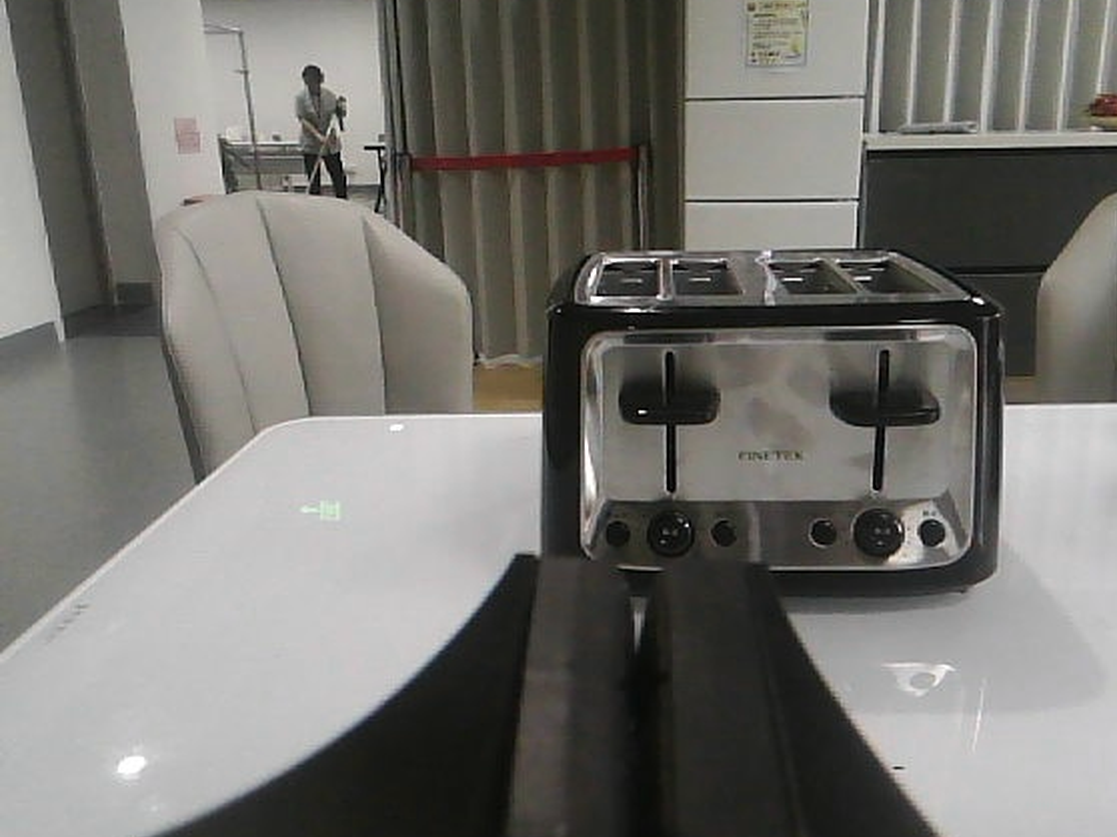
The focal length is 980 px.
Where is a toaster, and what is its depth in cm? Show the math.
Location: (781, 409)
Endpoints: (546, 415), (1000, 424)
Apparent size = sqrt((1000 - 546)^2 + (424 - 415)^2) = 454 px
Actual size ≈ 24.8 cm
Distance = focal length * actual size / apparent size = 980 * 24.8 / 454 = 53.5 cm
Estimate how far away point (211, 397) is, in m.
1.390
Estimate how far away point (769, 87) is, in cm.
325.3
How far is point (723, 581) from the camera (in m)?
0.111
